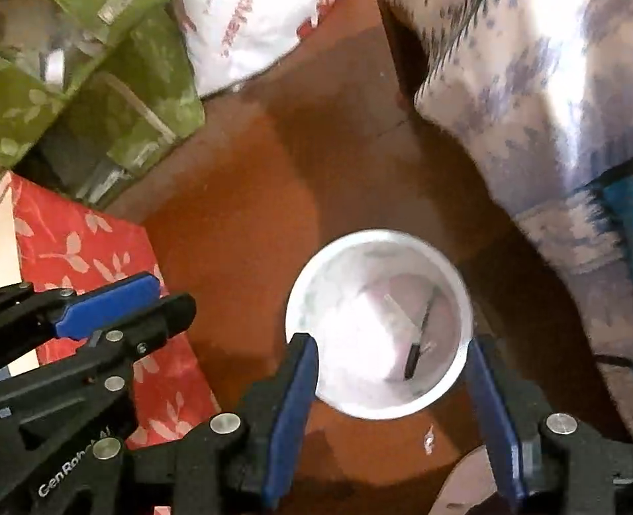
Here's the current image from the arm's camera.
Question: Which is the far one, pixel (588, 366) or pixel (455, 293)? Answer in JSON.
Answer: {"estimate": "pixel (588, 366)"}

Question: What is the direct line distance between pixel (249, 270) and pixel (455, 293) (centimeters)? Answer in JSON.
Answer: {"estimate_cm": 38.1}

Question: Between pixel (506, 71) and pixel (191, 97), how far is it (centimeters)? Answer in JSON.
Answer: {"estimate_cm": 67.3}

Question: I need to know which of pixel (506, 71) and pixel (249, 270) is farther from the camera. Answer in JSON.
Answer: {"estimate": "pixel (249, 270)"}

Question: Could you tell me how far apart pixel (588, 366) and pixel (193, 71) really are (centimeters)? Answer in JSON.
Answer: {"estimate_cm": 84.3}

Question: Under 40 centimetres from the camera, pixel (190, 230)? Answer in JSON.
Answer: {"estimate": false}

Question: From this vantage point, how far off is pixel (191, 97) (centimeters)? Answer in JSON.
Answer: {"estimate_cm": 71.3}

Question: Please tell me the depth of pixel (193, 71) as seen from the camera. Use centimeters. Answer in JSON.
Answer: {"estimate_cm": 71.1}

